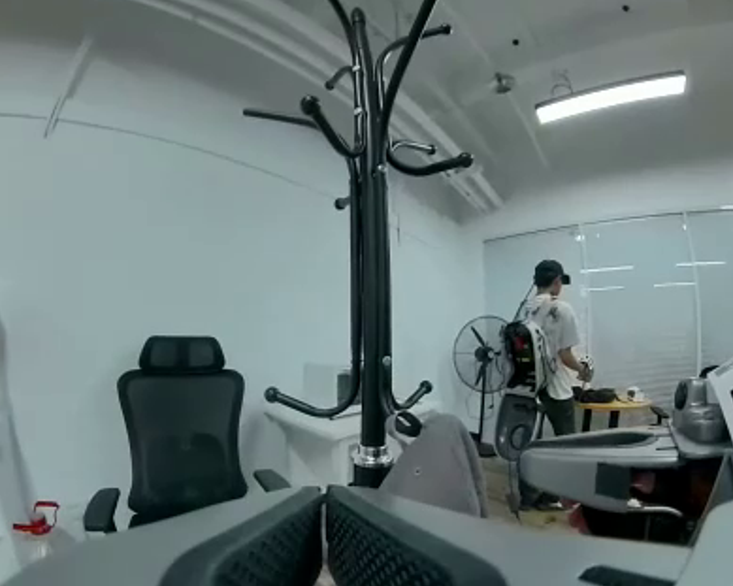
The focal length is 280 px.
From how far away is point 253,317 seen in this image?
1.540m

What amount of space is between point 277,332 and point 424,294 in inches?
68.98

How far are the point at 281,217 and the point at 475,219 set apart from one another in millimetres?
2929

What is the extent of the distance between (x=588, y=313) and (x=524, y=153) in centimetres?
216.5

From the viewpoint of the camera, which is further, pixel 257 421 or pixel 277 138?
pixel 277 138

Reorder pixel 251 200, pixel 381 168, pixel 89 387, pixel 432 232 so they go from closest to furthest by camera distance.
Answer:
pixel 381 168
pixel 89 387
pixel 251 200
pixel 432 232

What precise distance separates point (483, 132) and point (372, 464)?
412.4cm

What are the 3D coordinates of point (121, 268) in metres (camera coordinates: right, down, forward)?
(-1.110, -0.163, 1.050)

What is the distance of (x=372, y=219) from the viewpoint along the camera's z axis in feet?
1.227

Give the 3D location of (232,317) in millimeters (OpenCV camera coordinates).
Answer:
(-725, 117, 1446)

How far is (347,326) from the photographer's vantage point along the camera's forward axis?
208.8cm

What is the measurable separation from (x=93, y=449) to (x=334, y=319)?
1626 millimetres

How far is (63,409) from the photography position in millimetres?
745

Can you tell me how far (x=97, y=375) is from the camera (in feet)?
2.919

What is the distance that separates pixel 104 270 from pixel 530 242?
3.972 m

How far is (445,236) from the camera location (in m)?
3.541

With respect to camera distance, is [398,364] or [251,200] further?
[398,364]

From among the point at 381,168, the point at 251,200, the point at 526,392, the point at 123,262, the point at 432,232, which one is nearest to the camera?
the point at 381,168

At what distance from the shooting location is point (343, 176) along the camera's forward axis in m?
2.308

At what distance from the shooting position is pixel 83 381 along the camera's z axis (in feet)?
2.760

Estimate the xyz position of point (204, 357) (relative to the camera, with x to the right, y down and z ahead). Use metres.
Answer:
(-0.714, 0.267, 1.112)

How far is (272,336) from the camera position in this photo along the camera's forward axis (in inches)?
63.51

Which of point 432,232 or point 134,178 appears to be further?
point 432,232
